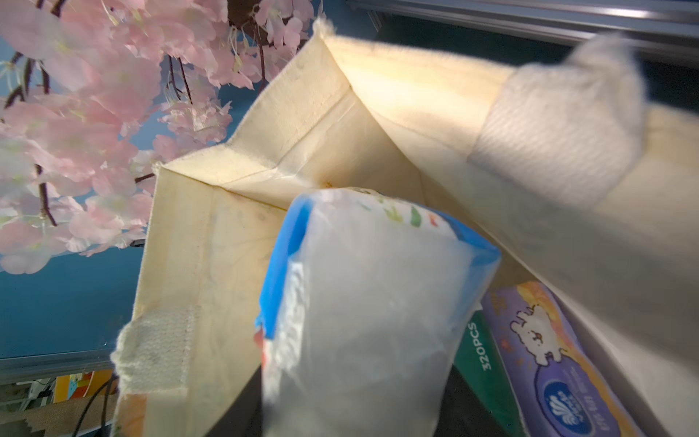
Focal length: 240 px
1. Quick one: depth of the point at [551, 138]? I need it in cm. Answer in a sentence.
The camera is separated from the point at [551, 138] by 6.5 cm.
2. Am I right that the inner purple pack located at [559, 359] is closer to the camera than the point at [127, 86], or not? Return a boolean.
True
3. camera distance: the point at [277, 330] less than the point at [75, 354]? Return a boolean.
True
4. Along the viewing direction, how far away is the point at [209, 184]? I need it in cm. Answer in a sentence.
The distance between the lens and the point at [209, 184] is 16.5 cm.
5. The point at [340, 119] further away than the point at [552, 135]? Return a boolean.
True
